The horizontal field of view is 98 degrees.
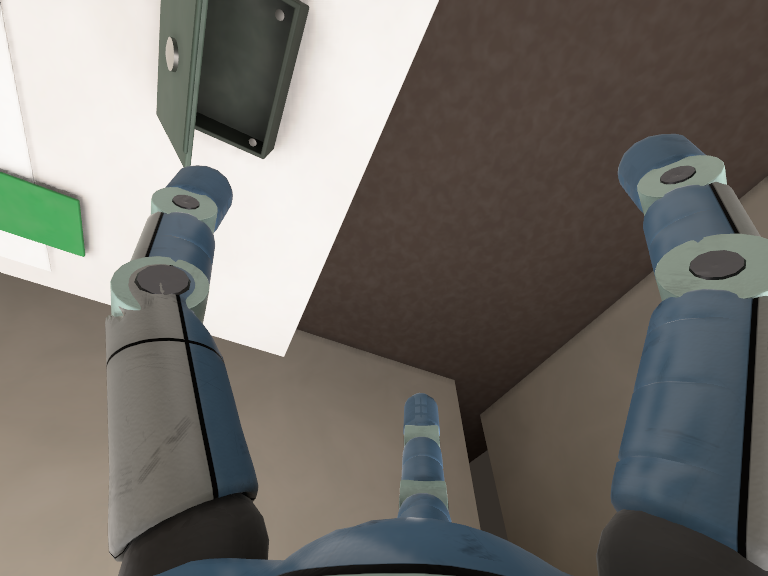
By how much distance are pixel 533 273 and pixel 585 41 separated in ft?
2.821

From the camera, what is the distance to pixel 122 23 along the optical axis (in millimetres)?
409

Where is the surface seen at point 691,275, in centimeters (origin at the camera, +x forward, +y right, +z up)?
(6.1, 5.6, 0.2)

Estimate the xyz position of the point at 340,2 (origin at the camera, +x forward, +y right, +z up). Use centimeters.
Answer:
(39.3, -5.1, 33.5)

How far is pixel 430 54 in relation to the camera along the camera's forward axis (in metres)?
1.029

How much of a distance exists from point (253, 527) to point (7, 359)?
1.686m

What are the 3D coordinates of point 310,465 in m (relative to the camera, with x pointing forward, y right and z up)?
(1.321, -0.290, -0.701)

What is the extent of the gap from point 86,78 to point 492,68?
1.036 meters

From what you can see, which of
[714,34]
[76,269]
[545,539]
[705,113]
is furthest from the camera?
[545,539]

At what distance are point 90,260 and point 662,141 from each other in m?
0.827

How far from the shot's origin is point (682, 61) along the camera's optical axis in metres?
1.028

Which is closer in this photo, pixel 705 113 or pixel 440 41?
pixel 440 41

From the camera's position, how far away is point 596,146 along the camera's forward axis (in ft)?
3.892

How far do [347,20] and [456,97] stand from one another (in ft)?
2.660

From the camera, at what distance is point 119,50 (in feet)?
1.398

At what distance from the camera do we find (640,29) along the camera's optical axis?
3.223ft

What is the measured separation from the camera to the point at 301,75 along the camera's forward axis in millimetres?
439

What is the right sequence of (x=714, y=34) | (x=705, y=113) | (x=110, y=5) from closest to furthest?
(x=110, y=5), (x=714, y=34), (x=705, y=113)

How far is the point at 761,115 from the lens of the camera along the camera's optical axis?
3.661 ft

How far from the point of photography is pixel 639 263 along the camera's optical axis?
1.488 metres

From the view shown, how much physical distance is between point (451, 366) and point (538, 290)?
66.9 cm

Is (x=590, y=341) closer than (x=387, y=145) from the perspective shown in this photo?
No

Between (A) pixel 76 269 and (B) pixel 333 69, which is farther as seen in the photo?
(A) pixel 76 269
